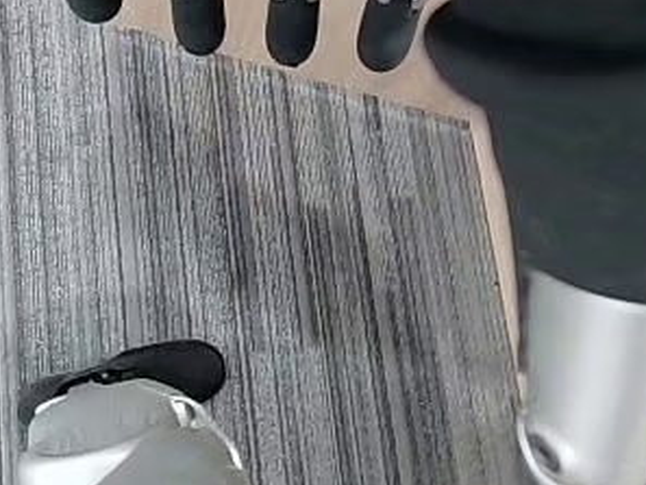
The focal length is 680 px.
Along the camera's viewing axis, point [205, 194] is 25.7 in out.
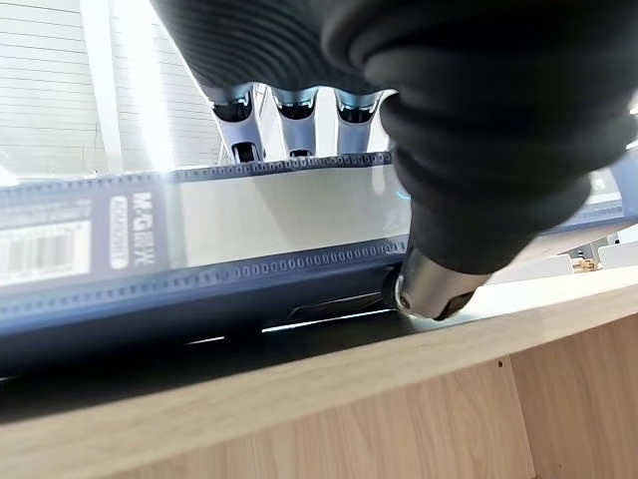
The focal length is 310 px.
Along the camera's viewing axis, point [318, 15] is 2.5 in out.
